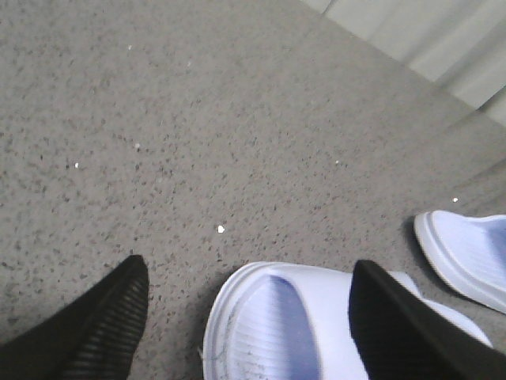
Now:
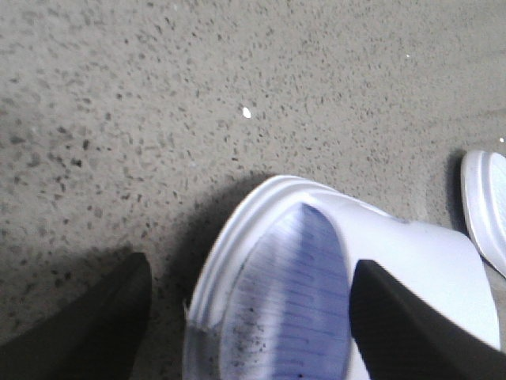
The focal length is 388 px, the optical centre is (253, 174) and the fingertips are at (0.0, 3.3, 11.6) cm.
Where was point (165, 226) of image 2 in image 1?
[180, 313]
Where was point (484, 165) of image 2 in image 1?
[429, 222]
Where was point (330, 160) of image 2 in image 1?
[294, 246]
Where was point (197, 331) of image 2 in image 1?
[210, 363]
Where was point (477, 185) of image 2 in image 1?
[429, 238]
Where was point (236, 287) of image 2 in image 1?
[232, 335]
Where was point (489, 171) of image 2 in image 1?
[435, 225]
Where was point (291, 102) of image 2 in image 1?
[251, 215]
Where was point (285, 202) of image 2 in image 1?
[254, 276]
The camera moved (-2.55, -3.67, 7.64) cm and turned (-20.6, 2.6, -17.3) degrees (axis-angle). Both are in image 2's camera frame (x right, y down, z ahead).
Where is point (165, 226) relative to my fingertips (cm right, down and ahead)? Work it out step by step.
Same point in image 1: (180, 313)
Lens distortion: small
Corrected for the turn = (180, 313) rotated by (20.6, -2.6, 17.3) degrees = (150, 142)
Shift in y = 142 - 226 = -84 px
Pixels from centre = 142 - 174 = -32 px
Depth = (focal length × move down - pixels from centre × move ahead) / shift = (388 × (-3.67) - (-32) × 7.64) / (-84) = (-1423.96 - (-244.48)) / (-84) = -1179.48 / (-84) = 14.0 cm
Right of the camera = (x - centre x) × depth / focal length = (165 - 253) × 14.0 / 388 = -3.2 cm
Down from the camera = (y - centre y) × depth / focal length = (226 - 174) × 14.0 / 388 = 1.9 cm
From the fingertips = (right, down, depth) - fingertips = (-3.2, 1.9, 14.0) - (0.0, 3.3, 11.6) = (-3.2, -1.4, 2.4) cm
Would the fingertips close on that exact spot? no
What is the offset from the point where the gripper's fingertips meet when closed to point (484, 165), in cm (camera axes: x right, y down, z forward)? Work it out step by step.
Same point in image 1: (429, 222)
Lens distortion: small
Corrected for the turn = (429, 222) rotated by (20.6, -2.6, 17.3) degrees = (407, 131)
Shift in x = 407 - 484 = -77 px
Pixels from centre = 407 - 253 = 154 px
Depth = (focal length × move right - pixels from centre × move ahead) / shift = (388 × (-2.55) - 154 × 7.64) / (-77) = (-989.4 - 1176.56) / (-77) = -2165.96 / (-77) = 28.1 cm
Right of the camera ≈ 16.4 cm
Down from the camera ≈ -0.7 cm
From the fingertips = (right, down, depth) - fingertips = (16.4, -0.7, 28.1) - (0.0, 3.3, 11.6) = (16.4, -4.0, 16.5) cm
Would the fingertips close on that exact spot? no
